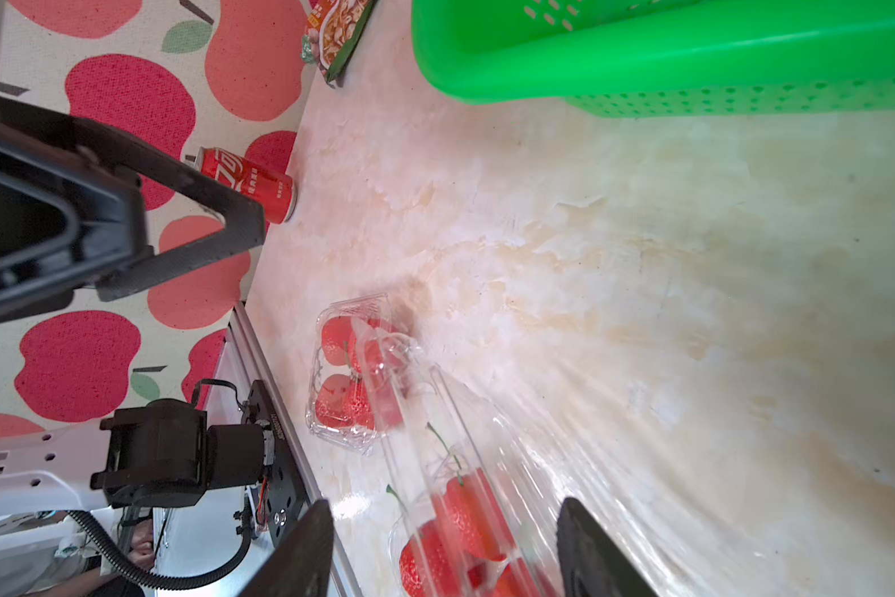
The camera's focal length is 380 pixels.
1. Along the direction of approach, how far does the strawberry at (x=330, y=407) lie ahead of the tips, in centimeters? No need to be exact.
Approximately 17 cm.
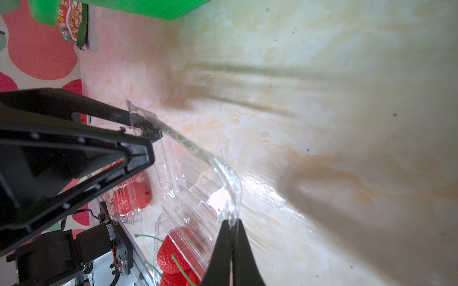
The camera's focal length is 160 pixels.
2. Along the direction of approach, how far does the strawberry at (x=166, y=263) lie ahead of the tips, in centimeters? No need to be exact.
Approximately 3 cm.
